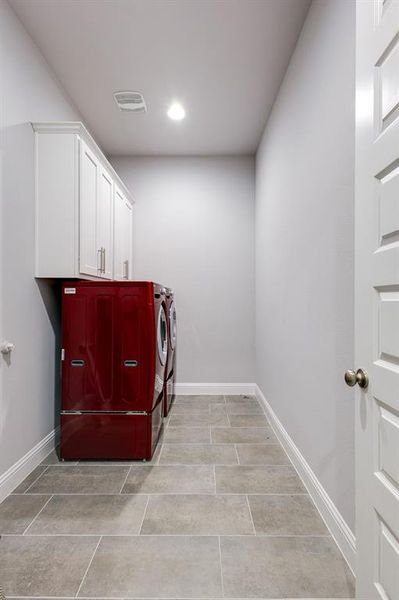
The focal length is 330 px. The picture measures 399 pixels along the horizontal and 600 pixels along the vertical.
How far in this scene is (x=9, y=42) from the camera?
1.91 m

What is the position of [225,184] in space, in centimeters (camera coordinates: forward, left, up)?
(388, -31, 137)

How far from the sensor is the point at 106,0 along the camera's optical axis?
1.88 m

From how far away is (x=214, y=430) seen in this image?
2805 millimetres

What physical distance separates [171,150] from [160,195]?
1.67 ft

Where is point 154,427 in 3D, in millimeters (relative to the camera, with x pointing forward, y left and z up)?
(2389, 328, -929)

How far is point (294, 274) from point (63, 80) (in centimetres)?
232

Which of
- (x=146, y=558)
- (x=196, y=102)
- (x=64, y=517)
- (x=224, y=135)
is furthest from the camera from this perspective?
(x=224, y=135)

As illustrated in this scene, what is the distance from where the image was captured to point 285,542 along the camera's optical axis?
149 cm

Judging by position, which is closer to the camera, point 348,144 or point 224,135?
point 348,144

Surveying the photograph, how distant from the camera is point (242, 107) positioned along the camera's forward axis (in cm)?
292

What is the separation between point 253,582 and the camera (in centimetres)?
129

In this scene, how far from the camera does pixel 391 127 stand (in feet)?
2.81

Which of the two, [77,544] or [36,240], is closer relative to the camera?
[77,544]

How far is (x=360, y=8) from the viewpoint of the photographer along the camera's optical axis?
3.39ft

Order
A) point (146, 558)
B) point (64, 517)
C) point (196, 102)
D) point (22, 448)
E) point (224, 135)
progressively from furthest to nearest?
point (224, 135)
point (196, 102)
point (22, 448)
point (64, 517)
point (146, 558)

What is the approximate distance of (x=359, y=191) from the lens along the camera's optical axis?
3.45 ft

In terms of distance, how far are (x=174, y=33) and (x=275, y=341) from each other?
7.64ft

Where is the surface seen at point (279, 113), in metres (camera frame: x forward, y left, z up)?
(2.65, -0.65, 1.51)

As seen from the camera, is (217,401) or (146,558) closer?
(146,558)

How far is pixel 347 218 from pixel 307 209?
0.55 meters

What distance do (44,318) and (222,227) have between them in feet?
7.57

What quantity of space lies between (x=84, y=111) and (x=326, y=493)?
342 cm
